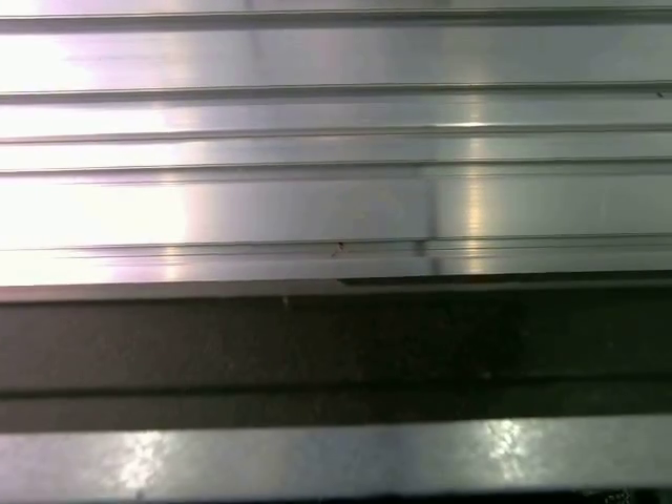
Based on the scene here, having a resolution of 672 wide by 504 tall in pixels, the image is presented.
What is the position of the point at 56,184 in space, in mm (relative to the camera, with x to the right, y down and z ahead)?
(-147, -38, 216)

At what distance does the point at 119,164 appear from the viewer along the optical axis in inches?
8.35

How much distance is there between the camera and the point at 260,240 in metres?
0.23

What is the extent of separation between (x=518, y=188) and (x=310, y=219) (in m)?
0.12

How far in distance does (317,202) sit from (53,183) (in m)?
0.14

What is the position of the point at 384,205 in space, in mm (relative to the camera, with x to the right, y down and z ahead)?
(26, -28, 226)

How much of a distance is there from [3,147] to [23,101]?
0.03 m

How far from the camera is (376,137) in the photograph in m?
0.21

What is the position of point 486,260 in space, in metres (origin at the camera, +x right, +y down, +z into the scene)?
(0.085, 0.002, 0.236)

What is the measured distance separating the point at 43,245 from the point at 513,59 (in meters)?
0.27

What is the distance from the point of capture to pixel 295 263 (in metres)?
0.23

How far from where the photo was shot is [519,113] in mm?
213

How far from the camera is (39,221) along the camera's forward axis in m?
0.22

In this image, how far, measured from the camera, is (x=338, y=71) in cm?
21.1

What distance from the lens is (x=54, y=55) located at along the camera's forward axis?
20.7 centimetres

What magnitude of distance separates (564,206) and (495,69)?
0.274 ft

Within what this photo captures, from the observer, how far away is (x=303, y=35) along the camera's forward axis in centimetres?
21.2

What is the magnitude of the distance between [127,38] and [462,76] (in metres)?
0.17
